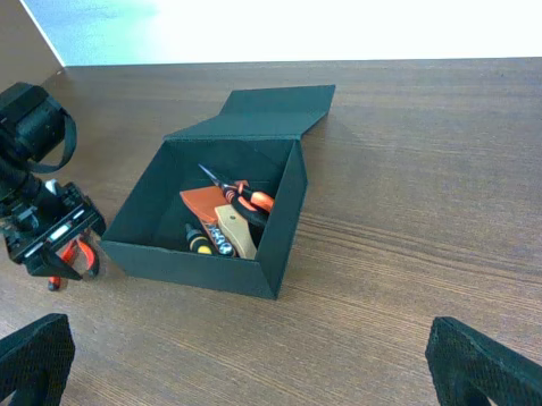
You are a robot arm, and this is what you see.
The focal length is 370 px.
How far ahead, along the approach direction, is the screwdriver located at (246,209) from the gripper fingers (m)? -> 0.352 m ahead.
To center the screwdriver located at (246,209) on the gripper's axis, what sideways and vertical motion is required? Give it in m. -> It's 0.006 m left and 0.134 m down in the gripper's frame.
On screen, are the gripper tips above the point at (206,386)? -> Yes.
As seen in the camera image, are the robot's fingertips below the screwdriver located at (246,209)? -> Yes.
